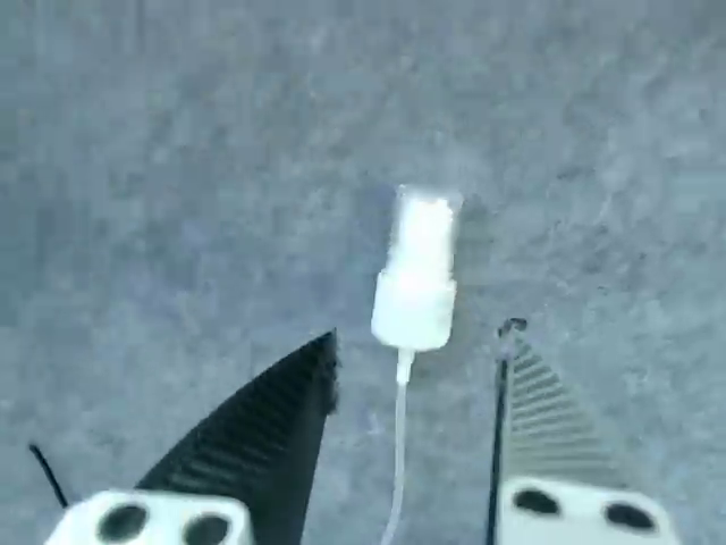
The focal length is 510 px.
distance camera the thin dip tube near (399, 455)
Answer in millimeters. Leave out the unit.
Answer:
182
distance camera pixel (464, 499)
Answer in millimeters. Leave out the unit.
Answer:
187
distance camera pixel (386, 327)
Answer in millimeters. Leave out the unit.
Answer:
142
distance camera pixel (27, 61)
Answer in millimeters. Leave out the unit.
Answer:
142
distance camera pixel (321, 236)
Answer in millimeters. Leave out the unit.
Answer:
153
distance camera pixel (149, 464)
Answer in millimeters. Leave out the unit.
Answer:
196
